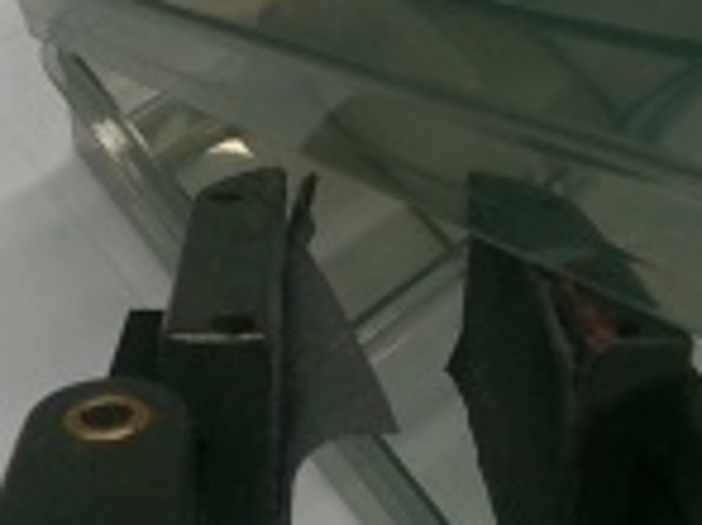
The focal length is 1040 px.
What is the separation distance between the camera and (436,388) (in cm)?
18.8

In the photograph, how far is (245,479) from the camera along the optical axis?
3.15 inches

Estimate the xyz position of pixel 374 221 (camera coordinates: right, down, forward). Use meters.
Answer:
(0.004, -0.008, 0.197)

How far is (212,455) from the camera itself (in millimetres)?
80

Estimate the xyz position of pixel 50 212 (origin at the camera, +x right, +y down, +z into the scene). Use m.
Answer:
(-0.055, -0.009, 0.185)

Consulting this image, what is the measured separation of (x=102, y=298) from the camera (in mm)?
181

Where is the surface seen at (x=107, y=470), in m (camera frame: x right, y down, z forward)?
(-0.016, 0.014, 0.068)

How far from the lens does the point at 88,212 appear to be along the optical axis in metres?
0.186

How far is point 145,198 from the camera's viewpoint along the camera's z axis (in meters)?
0.185

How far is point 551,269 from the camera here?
0.093 meters

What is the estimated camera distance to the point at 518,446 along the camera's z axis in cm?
9.4

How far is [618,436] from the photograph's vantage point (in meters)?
0.081
